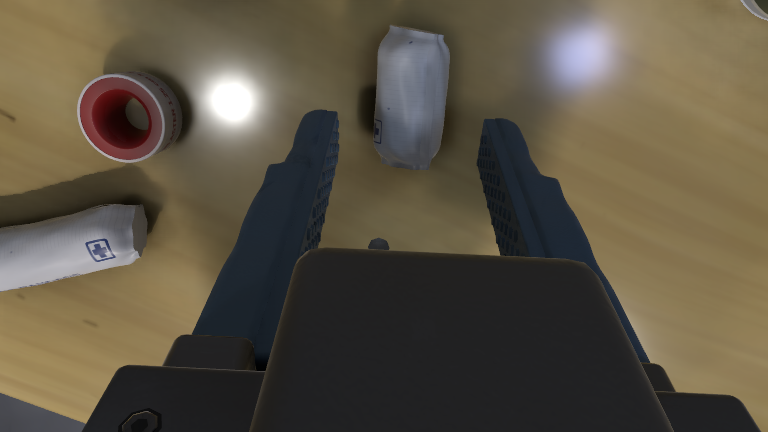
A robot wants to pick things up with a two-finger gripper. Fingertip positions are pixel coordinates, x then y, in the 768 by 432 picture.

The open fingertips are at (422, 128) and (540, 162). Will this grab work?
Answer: No

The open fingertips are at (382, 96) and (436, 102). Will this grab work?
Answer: No

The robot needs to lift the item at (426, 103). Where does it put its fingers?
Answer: [[347, 92], [471, 106]]

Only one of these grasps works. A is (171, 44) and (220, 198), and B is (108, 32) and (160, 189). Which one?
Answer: B

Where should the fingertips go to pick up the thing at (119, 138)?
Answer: [[108, 44], [166, 178]]

